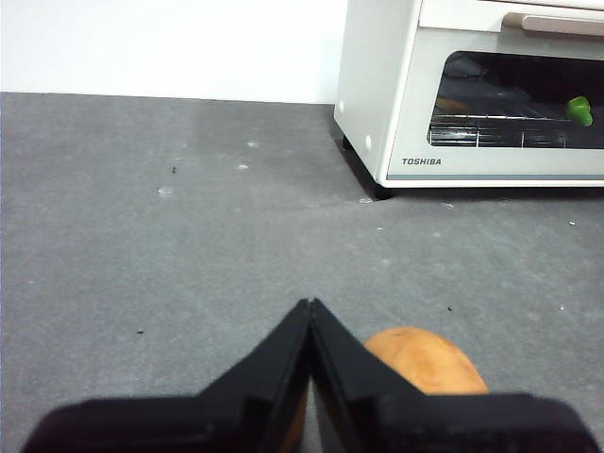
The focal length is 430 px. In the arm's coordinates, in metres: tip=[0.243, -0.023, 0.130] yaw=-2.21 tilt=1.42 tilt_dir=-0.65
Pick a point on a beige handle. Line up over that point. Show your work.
Beige handle: at (531, 23)
Spot straight below the gripper: below the image
Error right in the image ≈ 0.172 m
Error up in the image ≈ 0.290 m
Image right, in the arm's axes = (cos(yaw), sin(yaw)) = (cos(-2.21), sin(-2.21)) = (-0.597, -0.803)
Image up, in the arm's axes = (-sin(yaw), cos(yaw)) = (0.803, -0.597)
Move = error right · image right + error up · image up = 0.172 · (-0.597, -0.803) + 0.290 · (0.803, -0.597) = (0.130, -0.311) m
New position = tip + move = (0.243, -0.023) + (0.130, -0.311) = (0.373, -0.334) m
Length of the move = √(0.130² + (-0.311)²) = 0.337 m
Lined up to begin with (within 0.02 m)? 0.337 ≥ 0.02, so no
